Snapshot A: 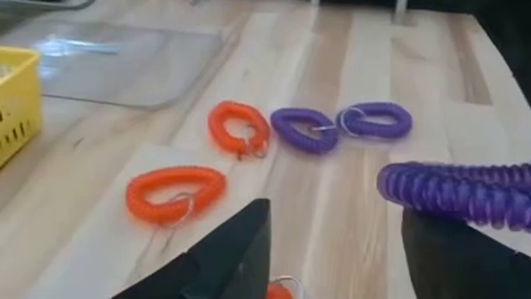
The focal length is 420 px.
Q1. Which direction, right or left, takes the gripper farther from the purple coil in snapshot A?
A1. Left.

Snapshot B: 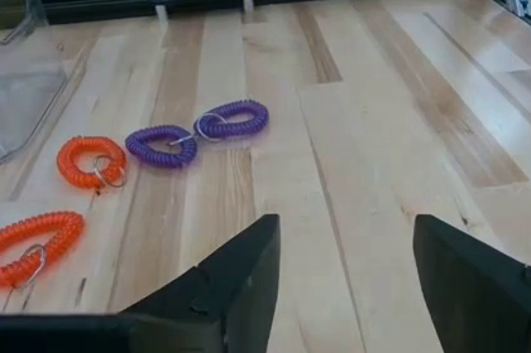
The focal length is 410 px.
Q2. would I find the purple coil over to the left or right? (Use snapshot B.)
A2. Left.

